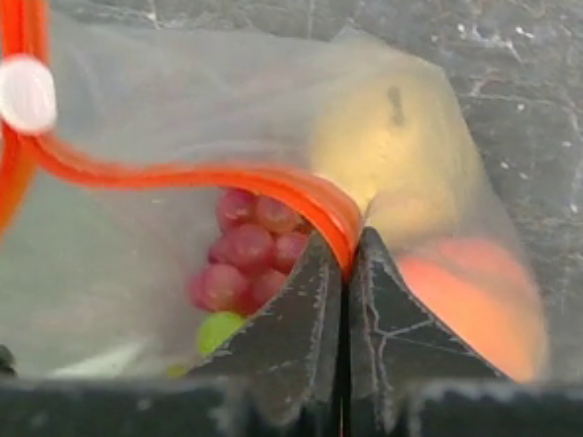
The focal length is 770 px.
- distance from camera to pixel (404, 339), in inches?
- Around 3.6 inches.
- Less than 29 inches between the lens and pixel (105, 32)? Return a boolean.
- True
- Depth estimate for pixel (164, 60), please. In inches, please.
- Around 15.7 inches.
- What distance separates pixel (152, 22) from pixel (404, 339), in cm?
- Around 35.0 centimeters.
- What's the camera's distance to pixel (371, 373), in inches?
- Around 3.2 inches.
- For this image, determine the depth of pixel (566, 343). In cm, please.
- Around 36.9 centimeters.
